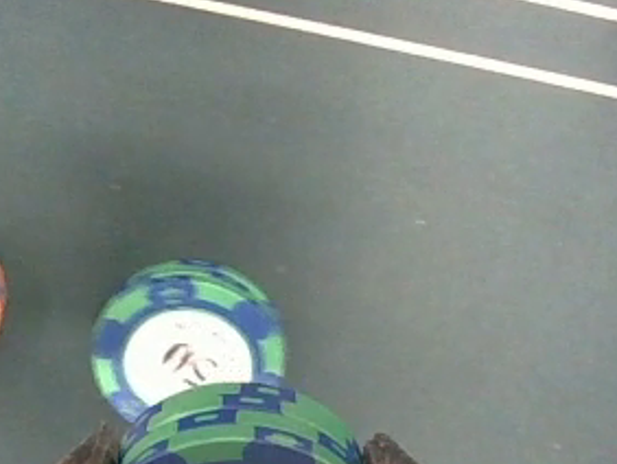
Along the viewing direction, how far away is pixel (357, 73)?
6.6 inches.

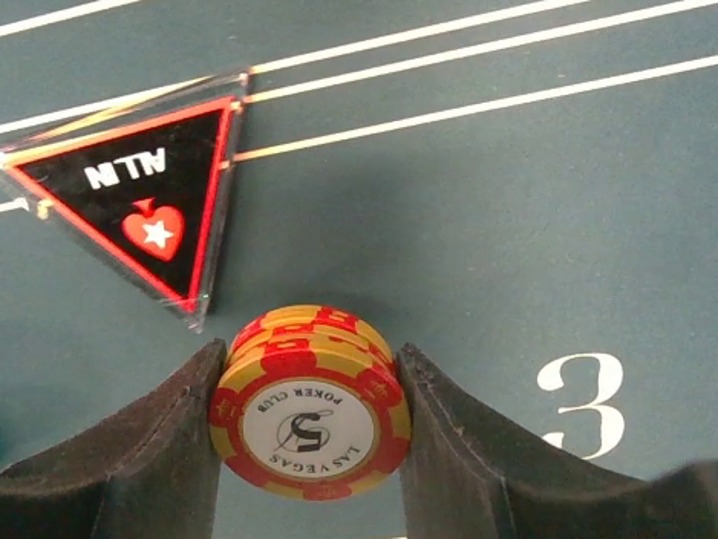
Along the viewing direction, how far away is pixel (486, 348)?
7.0 inches.

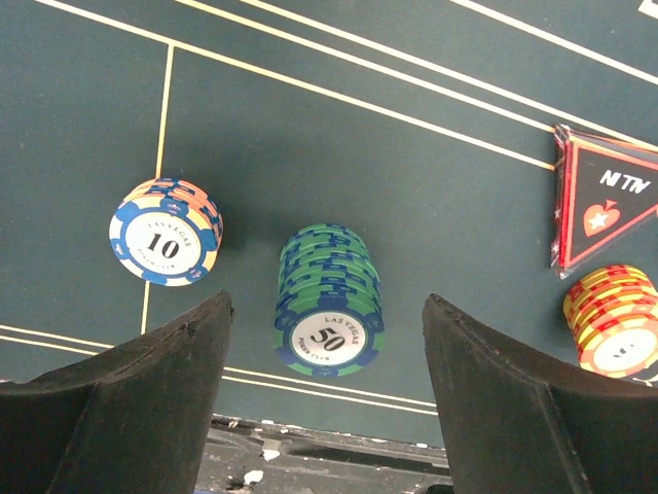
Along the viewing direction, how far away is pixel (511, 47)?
5.4 inches.

